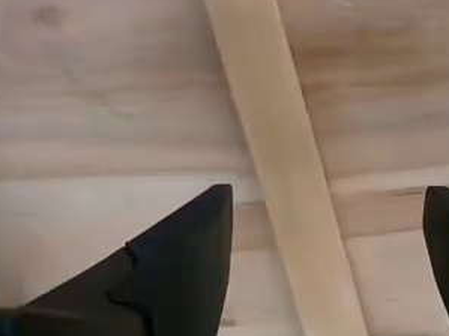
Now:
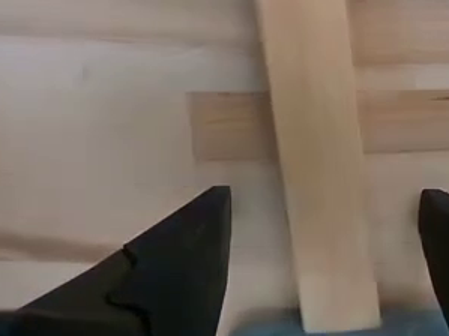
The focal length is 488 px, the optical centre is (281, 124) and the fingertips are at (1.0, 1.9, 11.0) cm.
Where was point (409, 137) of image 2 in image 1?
[376, 223]
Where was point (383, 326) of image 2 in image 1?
out of view
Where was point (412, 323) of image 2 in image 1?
out of view
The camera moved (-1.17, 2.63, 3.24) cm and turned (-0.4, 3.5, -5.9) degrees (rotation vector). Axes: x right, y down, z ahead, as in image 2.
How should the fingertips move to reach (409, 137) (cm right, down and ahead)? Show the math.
In image 1: (376, 223)
Lens distortion: small
Corrected for the turn = (376, 223) rotated by (0.4, -3.5, 5.9) degrees = (335, 226)
Disparity in y = 226 − 137 = 89 px
Pixels from centre = 226 − 124 = 102 px
Depth = (focal length × move down − pixels from centre × move ahead) ÷ disparity = (488 × 2.63 − 102 × 3.24) ÷ 89 = (1283.44 − 330.48) ÷ 89 = 952.96 ÷ 89 = 10.7 cm
Right of the camera = (x − centre x) × depth ÷ focal length = (409 − 281) × 10.7 ÷ 488 = 2.8 cm
Down from the camera = (y − centre y) × depth ÷ focal length = (137 − 124) × 10.7 ÷ 488 = 0.3 cm
From the fingertips = (right, down, depth) − fingertips = (2.8, 0.3, 10.7) − (1.0, 1.9, 11.0) = (1.8, -1.6, -0.3) cm
Is that point where the fingertips would close? maybe
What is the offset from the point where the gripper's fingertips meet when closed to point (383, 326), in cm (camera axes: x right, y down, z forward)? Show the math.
In image 1: out of view, so can't triangulate
Depth by eye ≈ 11.7 cm
Right of the camera = (x − centre x) × depth ÷ focal length = (383 − 281) × 11.7 ÷ 488 = 2.4 cm
Down from the camera = (y − centre y) × depth ÷ focal length = (326 − 124) × 11.7 ÷ 488 = 4.8 cm
From the fingertips = (right, down, depth) − fingertips = (2.4, 4.8, 11.7) − (1.0, 1.9, 11.0) = (1.4, 2.9, 0.7) cm
Is that point where the fingertips would close? no
